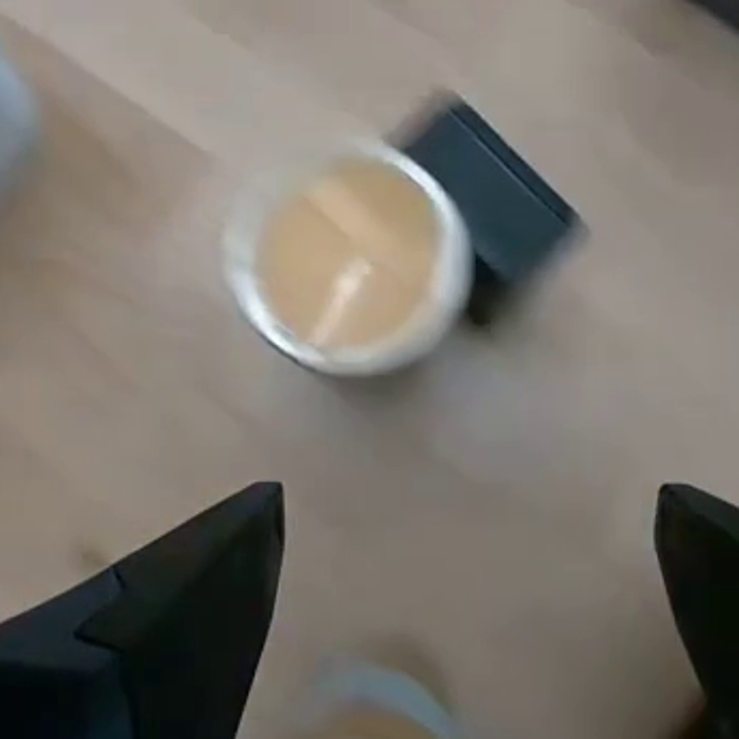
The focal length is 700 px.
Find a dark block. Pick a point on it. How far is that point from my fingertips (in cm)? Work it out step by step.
Where the fingertips would meet: pixel (469, 508), depth ≈ 10.9 cm
Dark block: pixel (521, 217), depth ≈ 20.2 cm
Ahead = object depth − fingertip depth = 20.2 − 10.9 = 9.3 cm
Right of the fingertips ≈ 2.4 cm
Down from the fingertips ≈ -6.9 cm
Straight-line distance = √(ahead² + right² + down²) = √(9.3² + 2.4² + (-6.9)²) = 11.8 cm
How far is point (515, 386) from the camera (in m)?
0.279
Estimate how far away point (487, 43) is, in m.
0.291
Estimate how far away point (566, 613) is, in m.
0.271
